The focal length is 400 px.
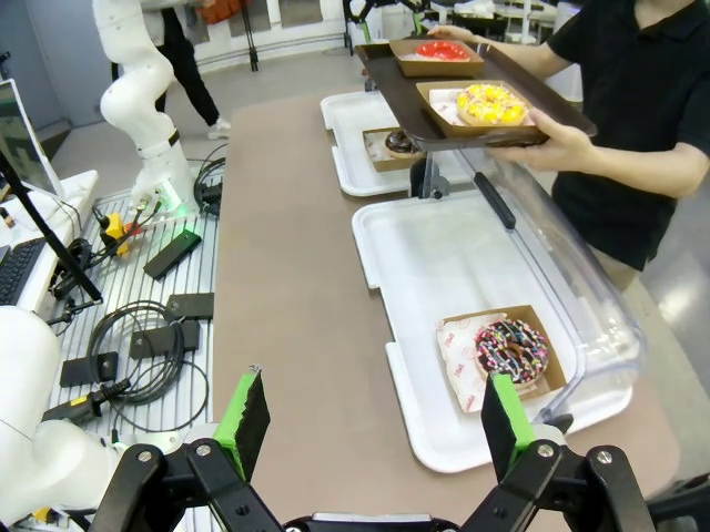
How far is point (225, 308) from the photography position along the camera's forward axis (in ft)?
1.965

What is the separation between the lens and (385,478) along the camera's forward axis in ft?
1.377

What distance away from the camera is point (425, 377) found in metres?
0.495

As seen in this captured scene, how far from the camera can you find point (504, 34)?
9.289ft

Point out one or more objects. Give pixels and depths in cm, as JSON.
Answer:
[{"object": "sprinkled donut", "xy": [508, 349], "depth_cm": 47.0}]

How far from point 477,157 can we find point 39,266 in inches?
40.88

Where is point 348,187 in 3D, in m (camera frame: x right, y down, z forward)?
(-0.013, -0.162, 0.737)

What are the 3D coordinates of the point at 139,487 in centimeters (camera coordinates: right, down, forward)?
(-5.2, 5.1, 7.7)

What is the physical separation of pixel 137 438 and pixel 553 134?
791mm

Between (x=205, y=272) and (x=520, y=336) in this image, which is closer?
(x=520, y=336)

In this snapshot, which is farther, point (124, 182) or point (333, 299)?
point (124, 182)

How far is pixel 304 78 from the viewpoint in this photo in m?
3.298

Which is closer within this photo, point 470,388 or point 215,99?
point 470,388

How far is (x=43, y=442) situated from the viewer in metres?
0.322

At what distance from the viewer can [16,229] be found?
954 mm

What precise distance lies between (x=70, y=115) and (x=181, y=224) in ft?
12.400

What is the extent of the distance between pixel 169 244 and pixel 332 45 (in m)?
3.721

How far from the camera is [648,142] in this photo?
1.631 ft
